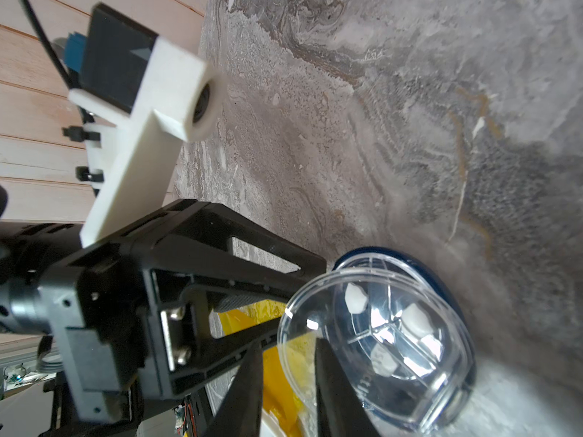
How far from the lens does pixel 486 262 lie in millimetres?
100

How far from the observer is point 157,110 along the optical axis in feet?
0.324

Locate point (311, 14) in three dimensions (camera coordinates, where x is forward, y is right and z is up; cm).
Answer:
(18.3, 1.5, 14.5)

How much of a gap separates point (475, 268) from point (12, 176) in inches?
22.38

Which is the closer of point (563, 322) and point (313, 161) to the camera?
point (563, 322)

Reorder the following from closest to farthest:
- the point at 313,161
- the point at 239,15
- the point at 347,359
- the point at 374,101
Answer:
the point at 347,359 < the point at 374,101 < the point at 313,161 < the point at 239,15

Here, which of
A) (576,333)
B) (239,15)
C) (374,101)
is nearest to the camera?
(576,333)

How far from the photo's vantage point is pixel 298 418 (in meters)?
0.181

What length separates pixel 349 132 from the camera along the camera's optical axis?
15.4cm

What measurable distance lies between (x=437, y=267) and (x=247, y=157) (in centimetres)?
19.8

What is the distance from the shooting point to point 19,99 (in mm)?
331

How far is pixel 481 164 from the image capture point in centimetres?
10.2

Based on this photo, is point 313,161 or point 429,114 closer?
point 429,114

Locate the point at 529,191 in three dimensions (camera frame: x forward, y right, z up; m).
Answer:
(0.090, 0.089, 0.009)

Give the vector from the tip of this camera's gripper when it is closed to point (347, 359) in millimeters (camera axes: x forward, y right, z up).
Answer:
(17, 25, -11)

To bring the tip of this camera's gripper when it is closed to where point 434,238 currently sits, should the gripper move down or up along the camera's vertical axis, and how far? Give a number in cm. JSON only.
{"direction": "up", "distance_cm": 4.1}

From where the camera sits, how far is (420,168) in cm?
12.1

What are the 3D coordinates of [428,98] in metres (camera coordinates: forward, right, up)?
(0.118, 0.067, 0.055)

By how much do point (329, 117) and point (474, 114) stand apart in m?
0.086

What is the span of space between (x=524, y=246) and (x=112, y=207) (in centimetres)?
16.5

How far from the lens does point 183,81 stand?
96 mm

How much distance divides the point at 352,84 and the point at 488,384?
0.158 metres

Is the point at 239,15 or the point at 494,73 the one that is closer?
the point at 494,73

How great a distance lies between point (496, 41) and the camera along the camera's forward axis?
0.098 meters

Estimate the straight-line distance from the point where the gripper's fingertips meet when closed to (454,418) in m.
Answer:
0.076

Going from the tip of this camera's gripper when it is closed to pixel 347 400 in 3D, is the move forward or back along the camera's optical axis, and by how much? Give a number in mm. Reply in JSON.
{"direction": "back", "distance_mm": 31}
